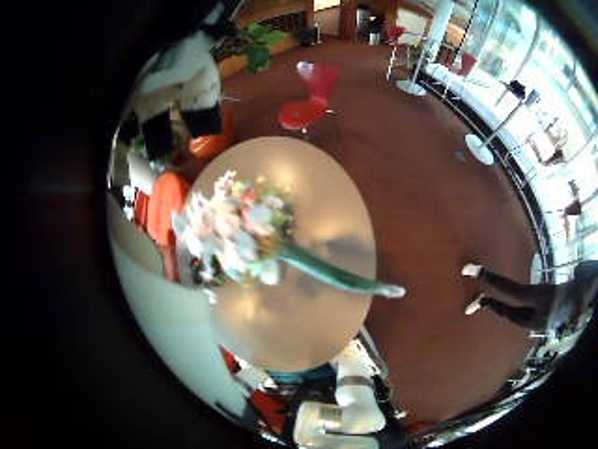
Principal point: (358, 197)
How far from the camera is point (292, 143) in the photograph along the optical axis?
49.7 cm

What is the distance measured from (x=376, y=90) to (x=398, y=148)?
142.1 centimetres

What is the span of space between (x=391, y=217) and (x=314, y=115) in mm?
1132

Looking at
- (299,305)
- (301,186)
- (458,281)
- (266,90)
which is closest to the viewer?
(299,305)

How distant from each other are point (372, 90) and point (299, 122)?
178.9cm

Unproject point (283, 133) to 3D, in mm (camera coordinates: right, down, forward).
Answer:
(-929, -780, 1483)

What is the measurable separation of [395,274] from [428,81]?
11.562 ft

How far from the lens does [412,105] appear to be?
199.0cm

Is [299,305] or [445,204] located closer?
[299,305]

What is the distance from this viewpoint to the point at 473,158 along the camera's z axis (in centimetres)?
165.4

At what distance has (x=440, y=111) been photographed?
203.8 centimetres

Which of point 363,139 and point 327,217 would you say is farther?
point 363,139

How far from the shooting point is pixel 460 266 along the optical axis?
108.3 cm

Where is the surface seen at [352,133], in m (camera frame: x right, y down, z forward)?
(-0.086, -0.774, 1.601)

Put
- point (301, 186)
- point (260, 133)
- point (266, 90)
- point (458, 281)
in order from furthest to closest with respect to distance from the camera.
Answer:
point (266, 90) > point (260, 133) > point (458, 281) > point (301, 186)

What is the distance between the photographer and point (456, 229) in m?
1.229

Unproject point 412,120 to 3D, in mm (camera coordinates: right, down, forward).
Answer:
(771, -1129, 1816)

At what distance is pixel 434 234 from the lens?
1196mm

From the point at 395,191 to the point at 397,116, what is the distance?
4.011ft

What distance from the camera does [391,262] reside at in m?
1.084

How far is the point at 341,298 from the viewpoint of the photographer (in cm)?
32.6

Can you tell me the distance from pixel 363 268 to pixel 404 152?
4.879 feet
